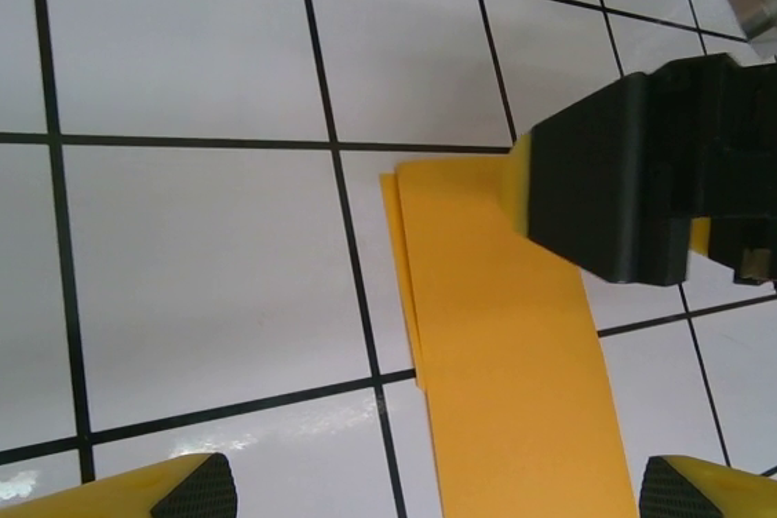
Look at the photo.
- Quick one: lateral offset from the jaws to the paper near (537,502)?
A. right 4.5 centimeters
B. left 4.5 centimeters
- A
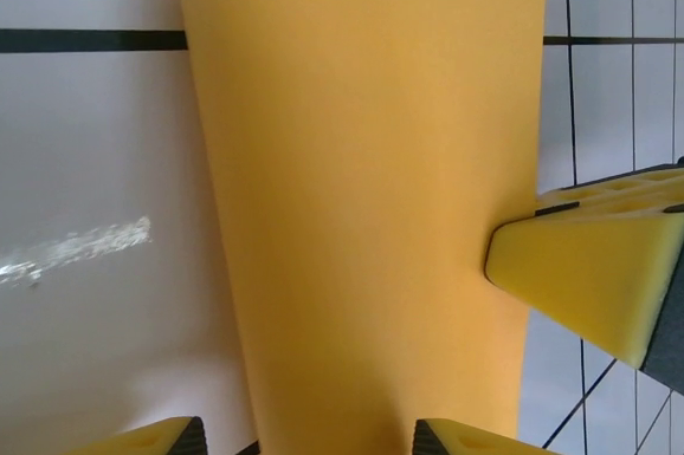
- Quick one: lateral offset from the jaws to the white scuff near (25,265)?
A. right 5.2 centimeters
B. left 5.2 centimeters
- B
